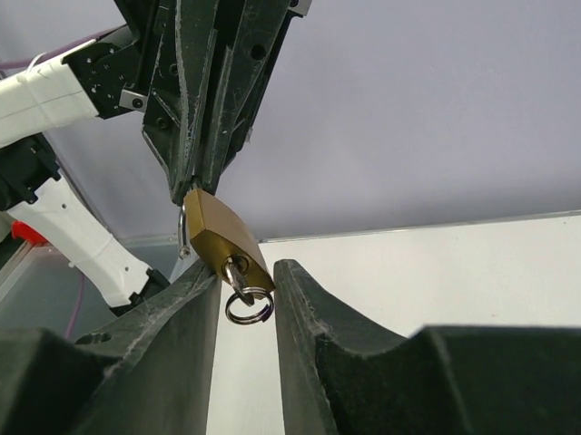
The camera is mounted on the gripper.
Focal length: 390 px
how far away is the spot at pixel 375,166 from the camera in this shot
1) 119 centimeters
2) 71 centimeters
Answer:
2
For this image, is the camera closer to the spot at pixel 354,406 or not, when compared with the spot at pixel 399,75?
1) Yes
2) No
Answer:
1
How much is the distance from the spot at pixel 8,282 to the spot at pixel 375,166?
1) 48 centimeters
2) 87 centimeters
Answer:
2
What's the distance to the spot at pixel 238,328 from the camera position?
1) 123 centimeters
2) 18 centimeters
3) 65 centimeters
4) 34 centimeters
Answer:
3
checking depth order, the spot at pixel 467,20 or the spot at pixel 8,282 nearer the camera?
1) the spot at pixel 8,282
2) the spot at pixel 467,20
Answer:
2
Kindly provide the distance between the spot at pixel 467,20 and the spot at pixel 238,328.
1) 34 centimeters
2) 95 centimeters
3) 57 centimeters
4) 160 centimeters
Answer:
3
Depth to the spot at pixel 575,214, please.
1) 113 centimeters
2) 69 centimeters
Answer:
2
